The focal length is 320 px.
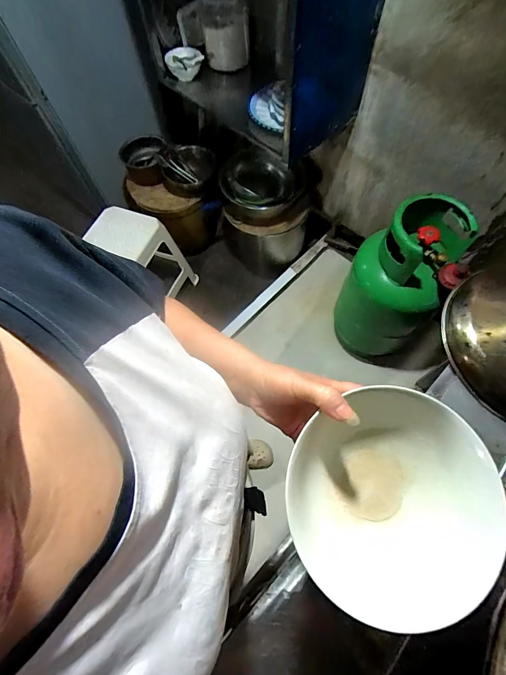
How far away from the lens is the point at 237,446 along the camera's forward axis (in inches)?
11.25

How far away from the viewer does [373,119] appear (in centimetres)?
111.4

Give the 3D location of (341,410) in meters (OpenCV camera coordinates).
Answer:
(0.074, 0.061, 0.268)

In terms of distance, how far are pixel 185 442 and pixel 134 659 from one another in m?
0.122

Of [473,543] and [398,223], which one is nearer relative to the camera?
[473,543]

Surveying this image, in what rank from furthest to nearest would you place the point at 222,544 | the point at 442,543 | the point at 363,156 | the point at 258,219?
the point at 258,219, the point at 363,156, the point at 442,543, the point at 222,544

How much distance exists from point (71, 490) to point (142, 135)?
5.185 ft

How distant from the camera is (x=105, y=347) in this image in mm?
212

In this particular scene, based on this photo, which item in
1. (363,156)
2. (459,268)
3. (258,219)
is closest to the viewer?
(459,268)

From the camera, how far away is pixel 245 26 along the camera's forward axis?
1120mm

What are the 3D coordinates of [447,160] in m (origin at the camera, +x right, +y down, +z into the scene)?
(0.635, -0.578, 1.056)

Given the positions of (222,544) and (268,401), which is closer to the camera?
(222,544)

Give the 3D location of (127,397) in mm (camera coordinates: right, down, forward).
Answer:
(-83, 39, 213)

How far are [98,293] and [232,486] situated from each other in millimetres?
186

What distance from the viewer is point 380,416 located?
12.25 inches

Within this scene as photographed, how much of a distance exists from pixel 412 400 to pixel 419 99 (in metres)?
1.123

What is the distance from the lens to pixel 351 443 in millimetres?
321

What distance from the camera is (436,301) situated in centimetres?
95.2

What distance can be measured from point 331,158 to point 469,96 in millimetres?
495

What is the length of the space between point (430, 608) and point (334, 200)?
1.527 m

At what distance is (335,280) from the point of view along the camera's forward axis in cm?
162.0

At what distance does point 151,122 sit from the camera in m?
1.370

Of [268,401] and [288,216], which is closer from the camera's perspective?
[268,401]
